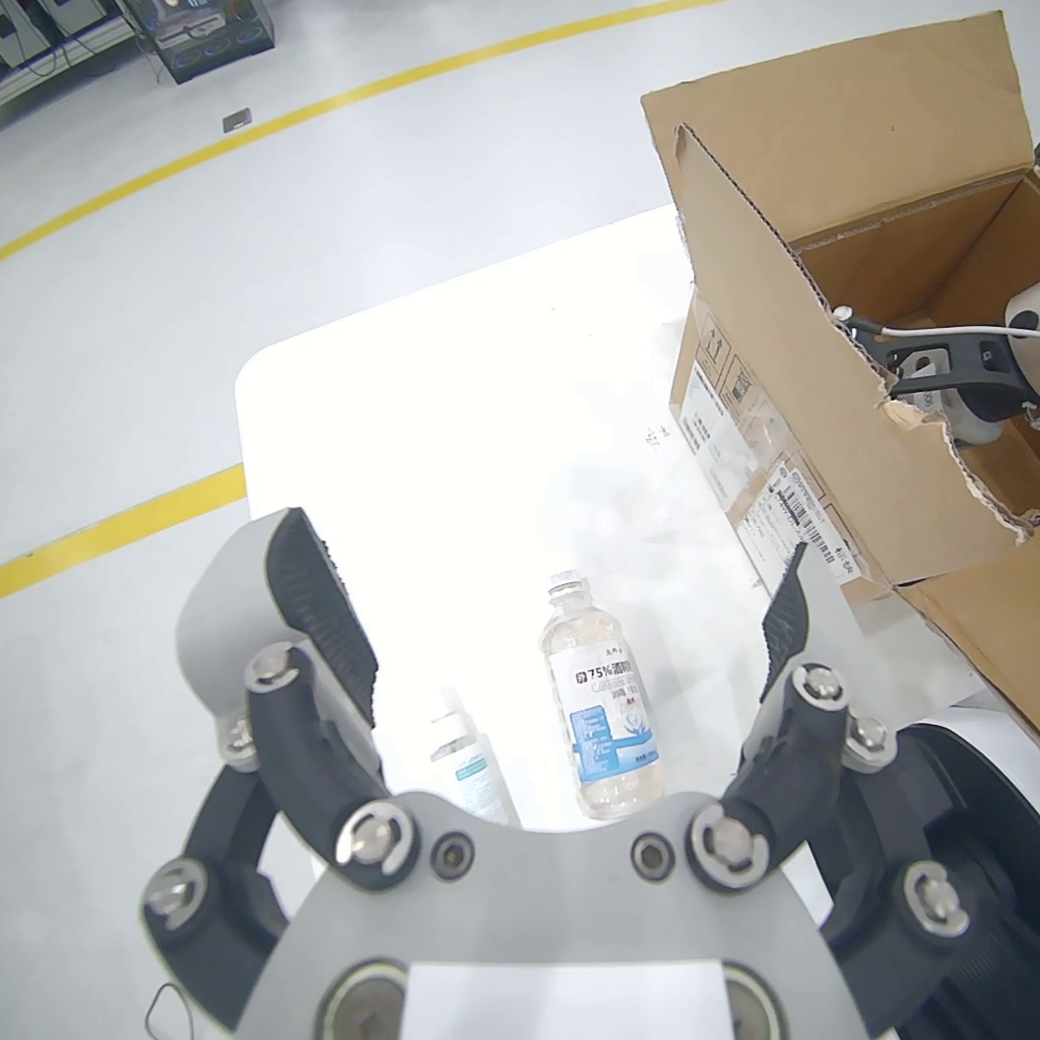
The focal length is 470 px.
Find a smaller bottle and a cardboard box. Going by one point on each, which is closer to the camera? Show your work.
Smaller bottle: at (472, 781), depth ~ 35.0 cm
Cardboard box: at (871, 174), depth ~ 31.8 cm
Comparison: 31.8 < 35.0
Closer: cardboard box
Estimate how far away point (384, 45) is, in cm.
196.9
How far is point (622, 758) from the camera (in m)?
0.318
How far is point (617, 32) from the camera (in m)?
1.834
